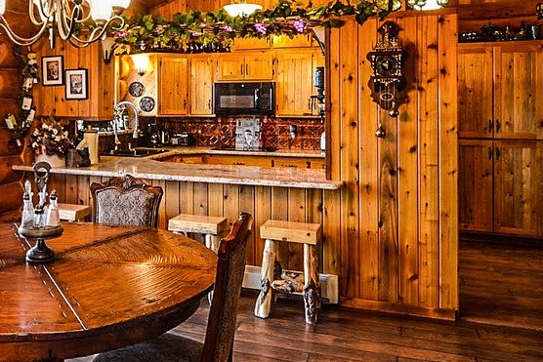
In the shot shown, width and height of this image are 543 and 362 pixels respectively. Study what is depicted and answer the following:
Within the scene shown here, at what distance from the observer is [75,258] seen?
98.5 inches

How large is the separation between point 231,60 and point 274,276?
346cm

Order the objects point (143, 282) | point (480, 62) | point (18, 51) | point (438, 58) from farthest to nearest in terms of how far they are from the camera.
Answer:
point (480, 62) > point (18, 51) > point (438, 58) > point (143, 282)

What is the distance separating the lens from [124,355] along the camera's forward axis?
2.36 metres

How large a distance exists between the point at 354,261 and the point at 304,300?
49 centimetres

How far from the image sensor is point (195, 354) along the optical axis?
96.3 inches

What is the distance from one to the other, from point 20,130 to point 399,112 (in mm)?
3417

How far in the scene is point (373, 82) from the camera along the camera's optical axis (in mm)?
4205

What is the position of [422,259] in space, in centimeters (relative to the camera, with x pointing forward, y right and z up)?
(444, 102, -52)

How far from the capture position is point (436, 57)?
166 inches

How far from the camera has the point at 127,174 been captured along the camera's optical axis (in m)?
4.46

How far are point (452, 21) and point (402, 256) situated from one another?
1.72 meters

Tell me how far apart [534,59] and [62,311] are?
5.98 m

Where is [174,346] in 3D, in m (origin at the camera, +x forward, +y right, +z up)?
(2.48, -0.43, -0.70)

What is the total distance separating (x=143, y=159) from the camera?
563 centimetres

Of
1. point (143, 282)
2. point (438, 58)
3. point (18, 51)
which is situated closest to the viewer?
point (143, 282)

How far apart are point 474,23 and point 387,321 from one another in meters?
4.02

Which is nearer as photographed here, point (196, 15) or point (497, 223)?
point (196, 15)

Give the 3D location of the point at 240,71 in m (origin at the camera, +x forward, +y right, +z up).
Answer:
(7.01, -0.40, 1.39)

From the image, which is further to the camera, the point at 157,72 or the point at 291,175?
the point at 157,72

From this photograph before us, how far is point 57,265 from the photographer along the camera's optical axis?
2375mm

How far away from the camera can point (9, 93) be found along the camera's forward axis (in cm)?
492
